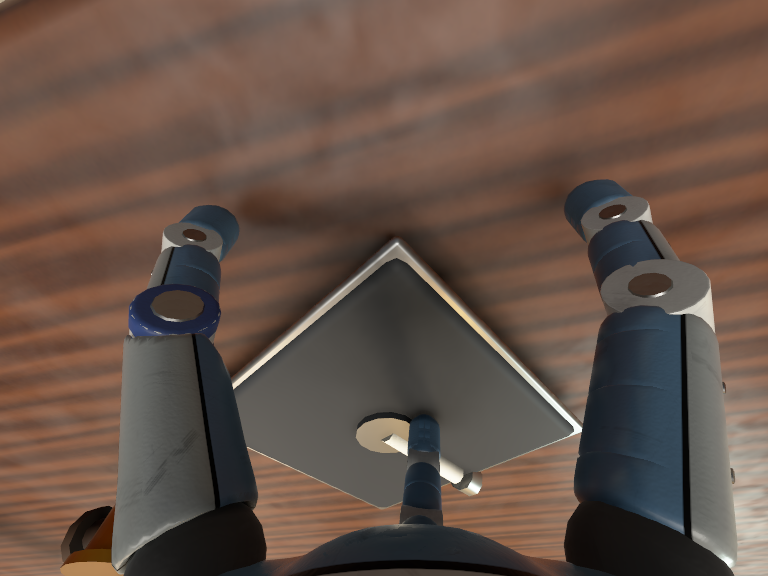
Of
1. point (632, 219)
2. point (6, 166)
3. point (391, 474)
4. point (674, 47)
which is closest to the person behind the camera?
point (632, 219)

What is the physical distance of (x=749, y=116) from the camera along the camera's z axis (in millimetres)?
111

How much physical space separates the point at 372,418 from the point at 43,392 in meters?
0.238

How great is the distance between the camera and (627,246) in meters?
0.073

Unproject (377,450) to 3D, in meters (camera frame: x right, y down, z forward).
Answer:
(-0.004, 0.108, 0.193)

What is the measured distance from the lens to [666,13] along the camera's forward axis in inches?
3.76

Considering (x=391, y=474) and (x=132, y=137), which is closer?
(x=132, y=137)

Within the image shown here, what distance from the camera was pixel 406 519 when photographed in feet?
0.383

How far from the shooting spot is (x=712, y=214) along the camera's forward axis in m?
0.132

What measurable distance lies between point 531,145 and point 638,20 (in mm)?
45

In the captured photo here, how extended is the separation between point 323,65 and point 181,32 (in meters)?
0.049

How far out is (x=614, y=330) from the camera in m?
0.061

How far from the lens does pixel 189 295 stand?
7.2 centimetres

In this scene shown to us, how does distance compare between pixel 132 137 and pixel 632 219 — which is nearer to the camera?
pixel 632 219

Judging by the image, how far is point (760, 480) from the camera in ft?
0.869

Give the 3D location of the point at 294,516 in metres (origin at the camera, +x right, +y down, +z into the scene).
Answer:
(-0.099, 0.252, 0.319)

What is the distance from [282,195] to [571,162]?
12.4 cm

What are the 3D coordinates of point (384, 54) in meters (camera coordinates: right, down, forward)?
(0.000, -0.082, 0.102)

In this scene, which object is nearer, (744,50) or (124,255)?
(744,50)

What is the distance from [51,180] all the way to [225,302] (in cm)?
8.7

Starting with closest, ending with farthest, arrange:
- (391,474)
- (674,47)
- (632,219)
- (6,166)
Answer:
(632,219), (674,47), (6,166), (391,474)

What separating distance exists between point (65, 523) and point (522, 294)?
551 mm

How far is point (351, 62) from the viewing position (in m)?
0.103
